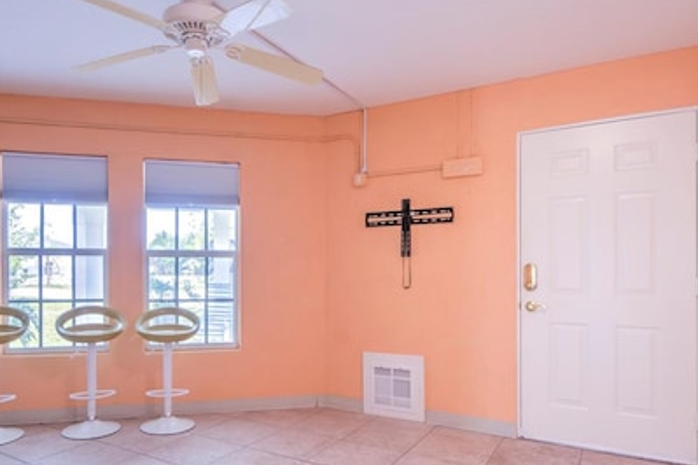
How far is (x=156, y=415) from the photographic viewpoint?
392 centimetres

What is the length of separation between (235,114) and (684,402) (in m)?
3.93

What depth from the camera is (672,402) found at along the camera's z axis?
3402mm

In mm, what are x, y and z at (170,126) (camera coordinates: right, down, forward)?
(-1585, -928, 4110)

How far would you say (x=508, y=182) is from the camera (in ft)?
12.9

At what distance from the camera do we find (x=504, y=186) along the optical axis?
393 centimetres

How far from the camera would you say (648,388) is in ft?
11.4

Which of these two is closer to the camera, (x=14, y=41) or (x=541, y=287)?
(x=14, y=41)

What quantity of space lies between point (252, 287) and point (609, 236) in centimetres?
277

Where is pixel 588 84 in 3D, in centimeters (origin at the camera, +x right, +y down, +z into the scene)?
(163, -102, 370)

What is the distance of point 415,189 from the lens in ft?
14.0

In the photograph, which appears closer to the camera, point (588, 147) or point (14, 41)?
point (14, 41)

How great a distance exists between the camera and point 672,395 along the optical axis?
341cm

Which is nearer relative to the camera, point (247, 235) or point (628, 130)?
point (628, 130)

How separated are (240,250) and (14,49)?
2.27 meters

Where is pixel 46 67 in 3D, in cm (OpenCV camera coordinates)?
(-215, -117, 321)

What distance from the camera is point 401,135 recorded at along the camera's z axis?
4315mm

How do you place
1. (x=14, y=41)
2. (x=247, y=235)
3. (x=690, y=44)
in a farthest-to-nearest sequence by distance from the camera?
(x=247, y=235) > (x=690, y=44) > (x=14, y=41)

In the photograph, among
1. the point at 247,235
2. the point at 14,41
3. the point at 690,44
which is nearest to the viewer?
the point at 14,41

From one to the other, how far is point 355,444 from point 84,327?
2.26 metres

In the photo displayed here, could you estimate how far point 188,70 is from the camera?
133 inches

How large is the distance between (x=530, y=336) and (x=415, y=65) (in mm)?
2150

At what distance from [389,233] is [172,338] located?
6.67 feet
